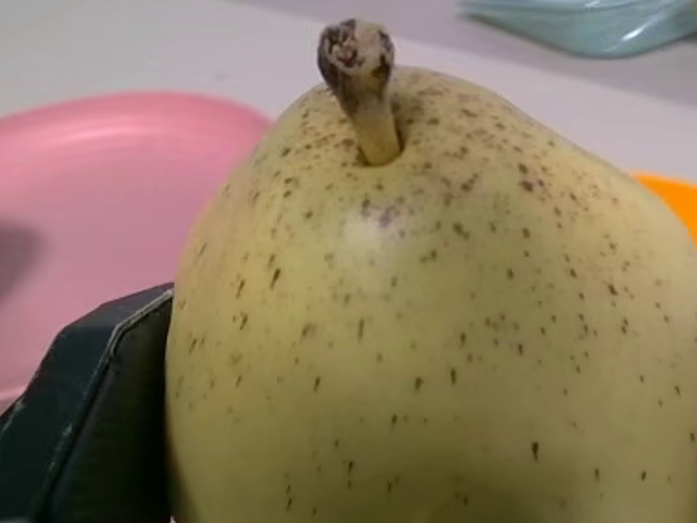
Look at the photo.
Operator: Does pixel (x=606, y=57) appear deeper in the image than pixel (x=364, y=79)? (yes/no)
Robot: yes
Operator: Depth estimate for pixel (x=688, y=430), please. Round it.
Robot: approximately 7 centimeters
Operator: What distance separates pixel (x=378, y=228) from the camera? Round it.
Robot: approximately 6 centimeters
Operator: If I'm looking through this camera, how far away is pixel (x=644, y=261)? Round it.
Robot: approximately 7 centimeters
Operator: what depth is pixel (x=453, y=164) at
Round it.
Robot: approximately 7 centimeters
